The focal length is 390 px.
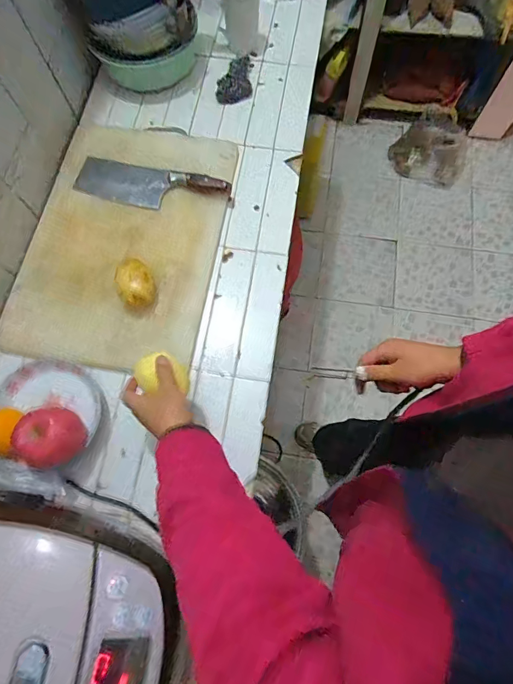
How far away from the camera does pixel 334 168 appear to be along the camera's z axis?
1610 millimetres

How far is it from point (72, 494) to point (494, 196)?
1746 millimetres

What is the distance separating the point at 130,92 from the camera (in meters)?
0.82

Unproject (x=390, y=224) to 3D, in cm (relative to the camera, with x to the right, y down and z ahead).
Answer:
(54.0, -47.4, 157.0)

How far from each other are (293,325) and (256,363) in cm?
81.1

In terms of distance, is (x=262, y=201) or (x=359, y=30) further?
(x=359, y=30)

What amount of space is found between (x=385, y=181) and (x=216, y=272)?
122.6cm

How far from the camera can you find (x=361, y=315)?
1.48 m

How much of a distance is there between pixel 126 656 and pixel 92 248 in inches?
23.62

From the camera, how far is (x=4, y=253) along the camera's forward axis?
67.3 cm

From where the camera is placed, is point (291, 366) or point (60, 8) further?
point (291, 366)

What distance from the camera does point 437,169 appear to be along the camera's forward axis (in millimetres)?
1559

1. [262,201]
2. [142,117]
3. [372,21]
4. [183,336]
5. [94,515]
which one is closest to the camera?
[94,515]

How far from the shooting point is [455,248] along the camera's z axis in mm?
1519

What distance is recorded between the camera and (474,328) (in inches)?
56.10

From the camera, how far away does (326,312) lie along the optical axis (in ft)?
4.85

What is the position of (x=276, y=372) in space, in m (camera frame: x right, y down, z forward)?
(0.071, 0.109, 1.393)

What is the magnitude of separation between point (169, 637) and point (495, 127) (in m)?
2.08

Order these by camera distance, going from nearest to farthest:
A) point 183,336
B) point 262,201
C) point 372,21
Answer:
1. point 183,336
2. point 262,201
3. point 372,21

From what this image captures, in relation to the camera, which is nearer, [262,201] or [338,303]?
[262,201]

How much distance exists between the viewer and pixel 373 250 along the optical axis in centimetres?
154.5

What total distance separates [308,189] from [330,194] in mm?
92

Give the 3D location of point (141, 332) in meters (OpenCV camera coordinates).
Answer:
(-0.196, -0.016, 0.663)
